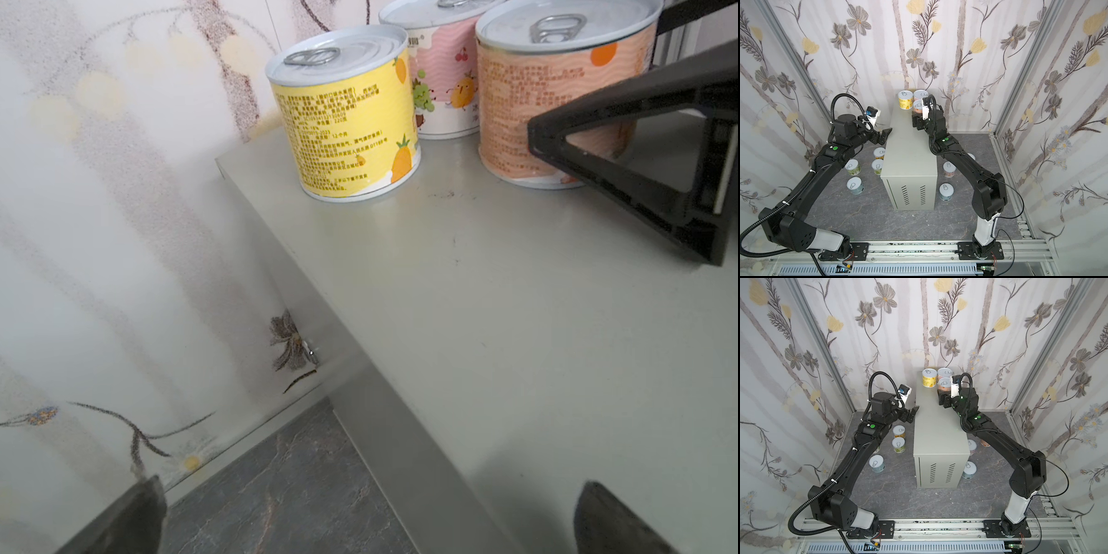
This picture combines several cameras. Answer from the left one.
### What is the depth value of the yellow pineapple can located at (x=347, y=114)? Give it in cm.
19.7

### How much reach is still needed along the approach axis to get level with the pink can located at (x=444, y=76)? Give it in cm.
18.8

### how much do we shift the wrist sideways to center the fingers on the yellow pineapple can located at (x=347, y=114)
Give it in cm. Use signs: + is right.
-0.6

### To get my fingers lined up with the pink can located at (x=444, y=76), which way and how far do I move sideways? Give it in cm. Use signs: + is right.
4.6

